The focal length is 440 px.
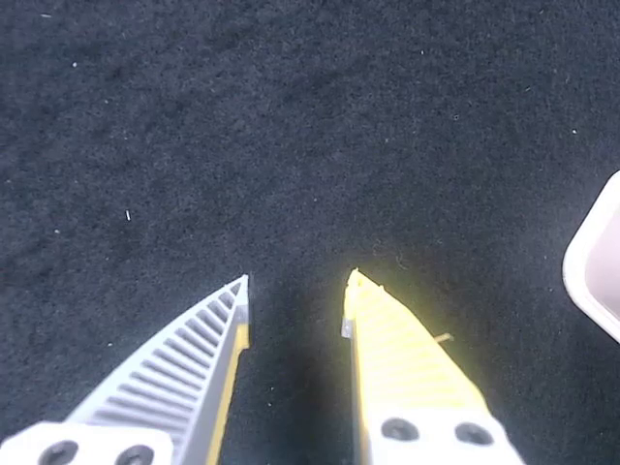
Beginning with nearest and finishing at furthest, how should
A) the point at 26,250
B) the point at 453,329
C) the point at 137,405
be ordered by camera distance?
1. the point at 137,405
2. the point at 26,250
3. the point at 453,329

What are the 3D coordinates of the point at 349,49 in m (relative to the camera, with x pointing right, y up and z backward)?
(0.020, 0.069, -0.172)

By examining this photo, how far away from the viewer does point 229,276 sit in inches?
6.03

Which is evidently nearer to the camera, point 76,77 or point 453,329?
point 76,77

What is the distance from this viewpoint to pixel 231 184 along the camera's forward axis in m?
0.157

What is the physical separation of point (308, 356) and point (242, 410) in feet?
0.093

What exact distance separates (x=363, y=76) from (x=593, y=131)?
0.107 metres

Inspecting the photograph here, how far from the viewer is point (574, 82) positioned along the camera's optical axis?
7.61 inches

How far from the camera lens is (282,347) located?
154 mm

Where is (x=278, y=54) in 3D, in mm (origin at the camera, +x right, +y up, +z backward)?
(-8, 64, -165)

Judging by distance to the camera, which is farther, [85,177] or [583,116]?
[583,116]

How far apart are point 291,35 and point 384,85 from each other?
4.1 centimetres

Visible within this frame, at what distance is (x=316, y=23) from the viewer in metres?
0.170

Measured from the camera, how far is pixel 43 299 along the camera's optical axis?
140 millimetres

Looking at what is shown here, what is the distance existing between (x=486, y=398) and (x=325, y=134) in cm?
11.8

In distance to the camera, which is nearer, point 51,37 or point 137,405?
point 137,405

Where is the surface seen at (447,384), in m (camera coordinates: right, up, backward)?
(0.030, -0.032, -0.089)

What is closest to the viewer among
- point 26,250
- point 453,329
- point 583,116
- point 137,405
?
point 137,405

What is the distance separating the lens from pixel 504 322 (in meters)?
0.174

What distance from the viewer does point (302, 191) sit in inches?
6.38

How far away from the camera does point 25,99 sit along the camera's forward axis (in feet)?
0.477

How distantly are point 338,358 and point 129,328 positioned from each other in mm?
72

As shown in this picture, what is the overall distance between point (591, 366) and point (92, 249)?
197mm
